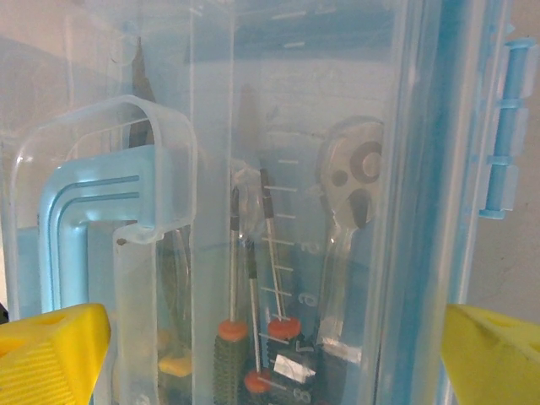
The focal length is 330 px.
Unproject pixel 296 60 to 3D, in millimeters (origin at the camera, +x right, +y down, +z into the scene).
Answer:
(16, -82, 191)

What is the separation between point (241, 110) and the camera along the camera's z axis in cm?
20.2

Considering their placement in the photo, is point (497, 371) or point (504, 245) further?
point (504, 245)

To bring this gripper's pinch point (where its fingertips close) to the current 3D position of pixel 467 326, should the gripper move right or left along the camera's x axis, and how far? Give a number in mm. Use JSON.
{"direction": "right", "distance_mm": 48}

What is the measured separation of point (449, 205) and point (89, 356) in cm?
11.0

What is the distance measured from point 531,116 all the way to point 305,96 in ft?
0.344

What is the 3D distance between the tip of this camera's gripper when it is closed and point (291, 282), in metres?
0.080

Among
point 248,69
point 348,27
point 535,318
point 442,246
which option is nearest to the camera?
point 442,246

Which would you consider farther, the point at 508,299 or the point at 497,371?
the point at 508,299

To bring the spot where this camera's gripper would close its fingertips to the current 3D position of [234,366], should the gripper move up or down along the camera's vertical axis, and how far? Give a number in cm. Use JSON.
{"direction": "down", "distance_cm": 5.1}

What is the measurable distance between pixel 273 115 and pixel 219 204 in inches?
2.39

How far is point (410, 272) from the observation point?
107 mm

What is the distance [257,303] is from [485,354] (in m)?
0.118

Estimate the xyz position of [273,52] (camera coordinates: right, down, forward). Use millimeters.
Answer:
(3, -89, 197)

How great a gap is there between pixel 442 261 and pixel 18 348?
11.1cm

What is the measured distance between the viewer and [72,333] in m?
0.078

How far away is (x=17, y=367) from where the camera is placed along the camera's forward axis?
63mm

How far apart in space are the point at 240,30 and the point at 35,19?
0.720 feet

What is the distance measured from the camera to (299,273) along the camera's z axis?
0.565 ft

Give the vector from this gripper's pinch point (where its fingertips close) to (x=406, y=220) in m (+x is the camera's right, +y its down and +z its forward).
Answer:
(0.043, -0.028, 0.014)

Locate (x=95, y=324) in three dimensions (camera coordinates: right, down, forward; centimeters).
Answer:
(-4.6, 3.3, 8.8)

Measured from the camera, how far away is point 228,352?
17.1cm

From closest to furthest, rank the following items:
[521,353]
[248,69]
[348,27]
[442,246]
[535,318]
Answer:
[521,353] → [442,246] → [535,318] → [348,27] → [248,69]

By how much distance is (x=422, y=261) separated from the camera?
0.344 ft

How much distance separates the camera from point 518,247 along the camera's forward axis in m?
0.147

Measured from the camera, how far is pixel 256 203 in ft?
0.609
